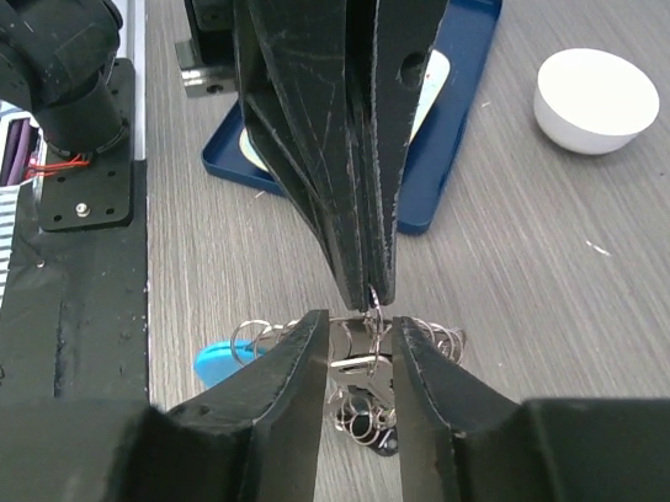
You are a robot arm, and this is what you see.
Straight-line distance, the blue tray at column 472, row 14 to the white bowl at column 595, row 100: 18.9 centimeters.
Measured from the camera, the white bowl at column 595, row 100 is 46.9 centimeters away.
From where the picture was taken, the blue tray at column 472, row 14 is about 55.8 centimeters away.
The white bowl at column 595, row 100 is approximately 11.1 centimeters in width.
